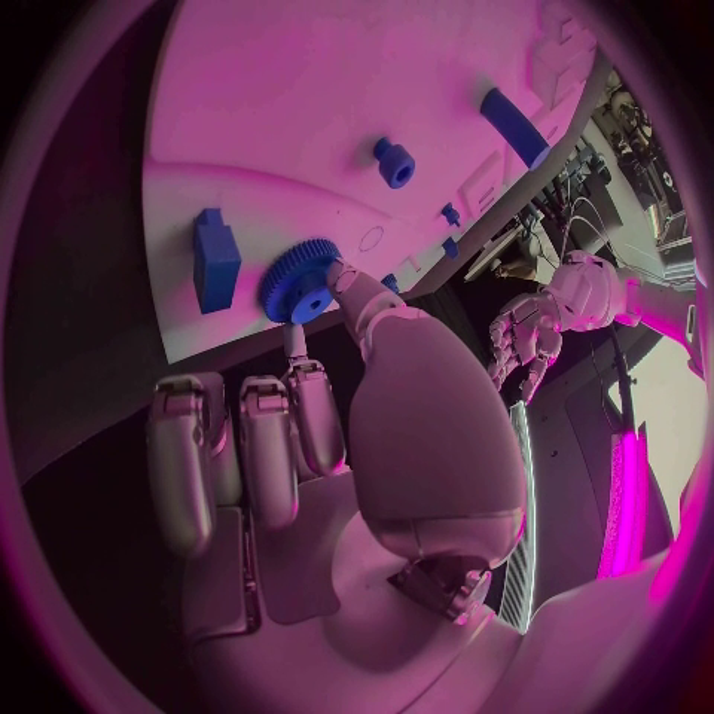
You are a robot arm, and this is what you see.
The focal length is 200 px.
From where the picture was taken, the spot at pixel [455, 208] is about 18.3 cm away.
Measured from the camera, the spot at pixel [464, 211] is 20.3 cm away.
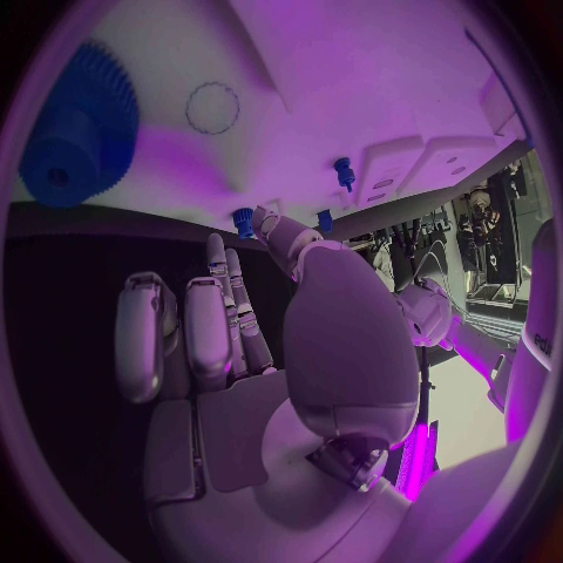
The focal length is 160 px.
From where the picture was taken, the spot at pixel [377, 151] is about 9.1 cm away.
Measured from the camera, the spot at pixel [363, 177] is 12.6 cm away.
